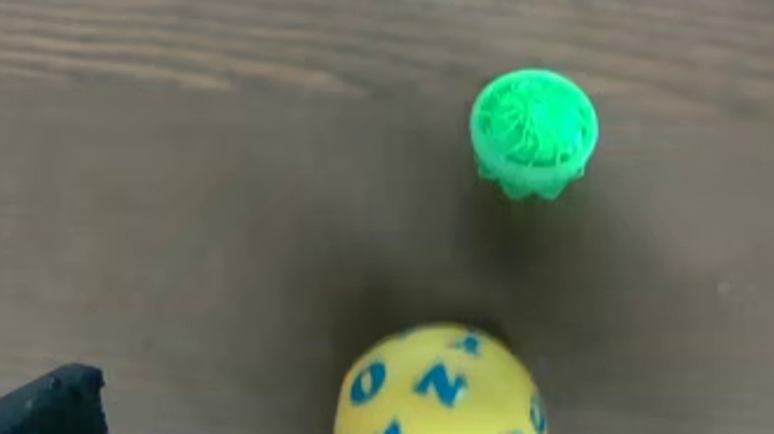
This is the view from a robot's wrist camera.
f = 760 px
If you slide a card upward over the picture from the bottom, which of the yellow ball or the green round toy disappears later?
=> the green round toy
Sliding a ruler held flat across the picture from its bottom edge upward, which of the yellow ball or the green round toy does the ruler reach first?
=> the yellow ball
